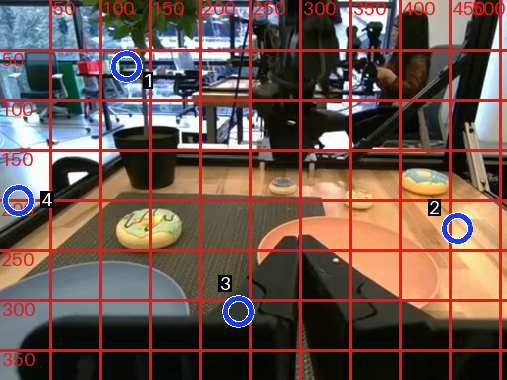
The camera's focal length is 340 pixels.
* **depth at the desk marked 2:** 0.46 m
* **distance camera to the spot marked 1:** 3.77 m
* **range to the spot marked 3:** 0.06 m
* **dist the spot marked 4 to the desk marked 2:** 2.69 m
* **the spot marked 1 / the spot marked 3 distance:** 4.18 m
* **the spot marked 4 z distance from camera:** 2.39 m
